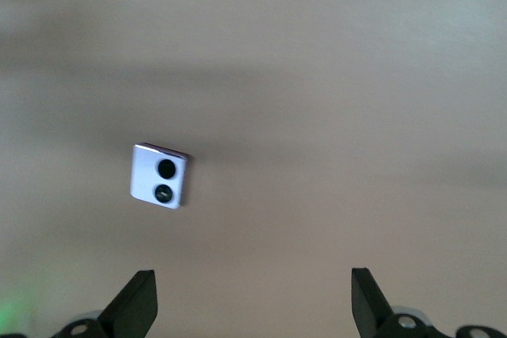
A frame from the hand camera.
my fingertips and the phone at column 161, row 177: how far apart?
34.6 centimeters.

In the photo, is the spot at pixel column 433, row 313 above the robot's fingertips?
No.

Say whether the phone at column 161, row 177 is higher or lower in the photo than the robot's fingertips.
Higher.

